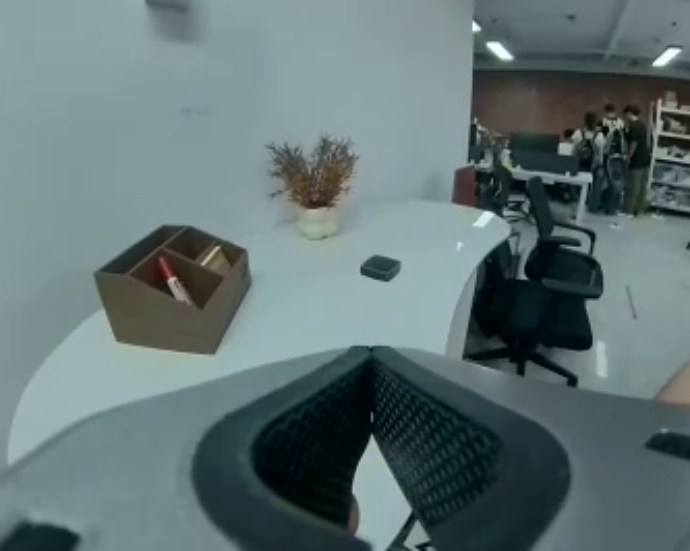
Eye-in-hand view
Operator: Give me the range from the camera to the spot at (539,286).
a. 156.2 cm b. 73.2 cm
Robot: a
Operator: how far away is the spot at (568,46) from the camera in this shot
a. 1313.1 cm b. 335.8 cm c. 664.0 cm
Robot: b
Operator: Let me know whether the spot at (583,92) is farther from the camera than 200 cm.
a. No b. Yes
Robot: b
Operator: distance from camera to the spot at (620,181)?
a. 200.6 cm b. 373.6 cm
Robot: b
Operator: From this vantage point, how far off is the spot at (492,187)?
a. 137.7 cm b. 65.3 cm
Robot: a
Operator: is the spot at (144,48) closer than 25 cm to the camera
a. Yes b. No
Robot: b
